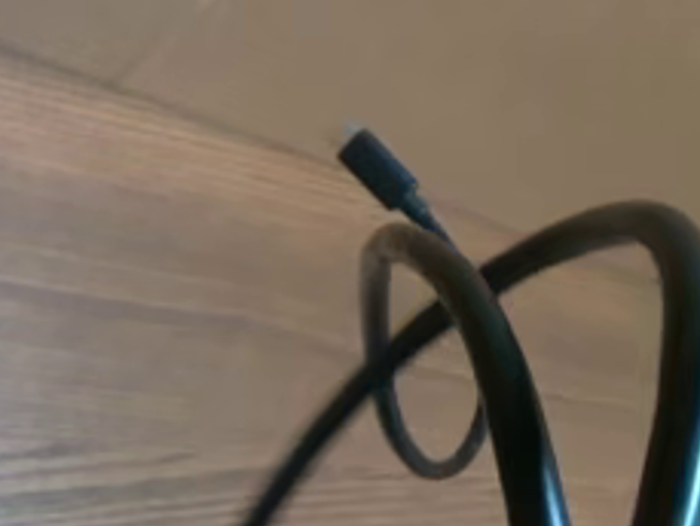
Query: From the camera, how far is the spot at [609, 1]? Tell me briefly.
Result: Roughly 27.5 inches.
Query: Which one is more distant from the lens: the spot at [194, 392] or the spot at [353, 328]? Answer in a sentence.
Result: The spot at [353, 328] lies farther out.
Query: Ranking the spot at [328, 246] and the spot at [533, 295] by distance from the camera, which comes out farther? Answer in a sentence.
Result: The spot at [533, 295] is farther.
